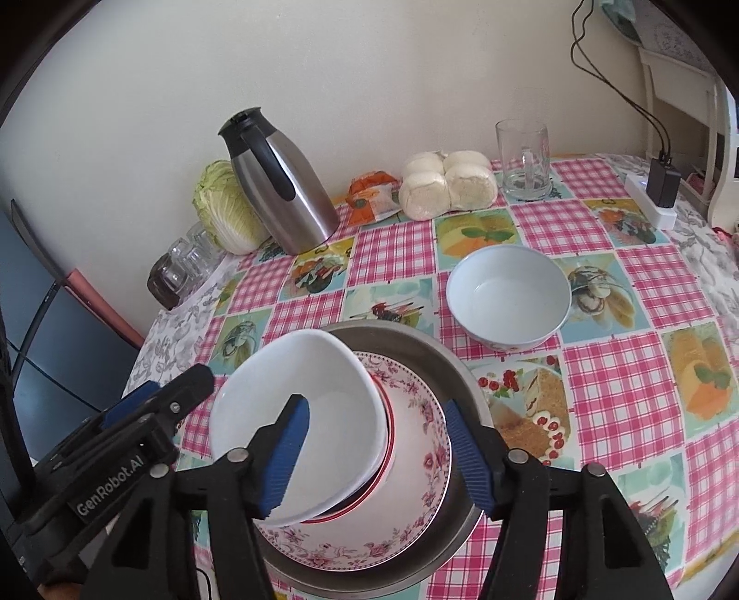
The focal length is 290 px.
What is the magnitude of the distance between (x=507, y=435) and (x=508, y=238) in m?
0.25

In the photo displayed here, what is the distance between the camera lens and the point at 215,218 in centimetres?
46.3

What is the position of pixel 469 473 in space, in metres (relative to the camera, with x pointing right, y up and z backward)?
(0.032, -0.051, -0.083)

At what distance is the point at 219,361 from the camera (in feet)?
1.32

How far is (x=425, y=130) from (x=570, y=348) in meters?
0.49

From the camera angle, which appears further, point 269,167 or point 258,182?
point 258,182

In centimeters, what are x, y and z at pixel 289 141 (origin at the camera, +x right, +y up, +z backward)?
(-14.3, 30.6, -38.5)

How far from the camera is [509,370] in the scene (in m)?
0.24

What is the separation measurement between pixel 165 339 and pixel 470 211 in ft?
2.25

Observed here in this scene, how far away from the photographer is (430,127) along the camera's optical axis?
463 millimetres

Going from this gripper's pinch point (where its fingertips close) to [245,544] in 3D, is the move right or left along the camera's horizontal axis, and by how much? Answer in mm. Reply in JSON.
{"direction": "left", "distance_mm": 29}

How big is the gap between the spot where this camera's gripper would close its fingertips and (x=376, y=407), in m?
0.003

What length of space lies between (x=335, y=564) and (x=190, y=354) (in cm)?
45.5

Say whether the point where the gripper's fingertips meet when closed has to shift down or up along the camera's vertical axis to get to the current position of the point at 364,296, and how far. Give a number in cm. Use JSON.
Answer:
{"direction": "up", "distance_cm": 7.4}

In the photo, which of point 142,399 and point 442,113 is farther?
point 442,113

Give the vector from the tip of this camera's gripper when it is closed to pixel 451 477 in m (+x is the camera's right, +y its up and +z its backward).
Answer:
(0.049, -0.062, -0.031)

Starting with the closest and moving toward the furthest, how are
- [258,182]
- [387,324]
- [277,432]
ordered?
1. [277,432]
2. [387,324]
3. [258,182]

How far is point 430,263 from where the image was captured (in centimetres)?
35.7

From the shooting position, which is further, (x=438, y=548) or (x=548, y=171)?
(x=548, y=171)

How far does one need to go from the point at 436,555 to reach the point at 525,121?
21.14 inches

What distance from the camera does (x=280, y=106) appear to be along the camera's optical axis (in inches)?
17.08

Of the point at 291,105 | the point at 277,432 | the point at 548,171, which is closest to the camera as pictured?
the point at 277,432

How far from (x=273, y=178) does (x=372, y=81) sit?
11.81 inches

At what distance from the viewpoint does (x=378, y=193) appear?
437 mm

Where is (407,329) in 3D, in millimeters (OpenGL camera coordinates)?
(28, -4, -240)

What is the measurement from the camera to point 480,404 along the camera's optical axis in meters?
0.18

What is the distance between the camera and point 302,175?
40.9 centimetres
